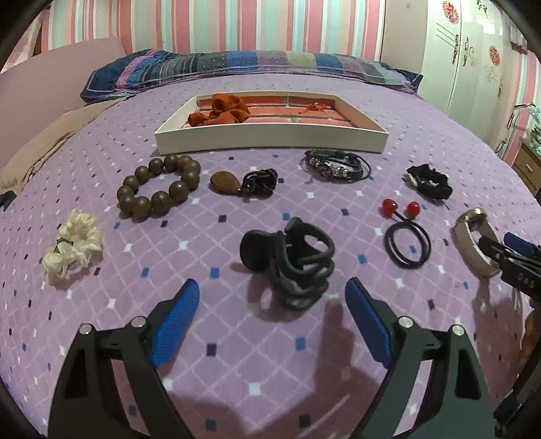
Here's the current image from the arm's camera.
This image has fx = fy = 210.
can see the tray: Yes
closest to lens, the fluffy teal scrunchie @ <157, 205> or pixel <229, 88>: Not found
farther target (pixel <157, 87>, pixel <281, 215>): Pixel <157, 87>
farther item, pixel <224, 317> vs pixel <352, 90>: Pixel <352, 90>
purple bedspread position in the image: <236, 354>
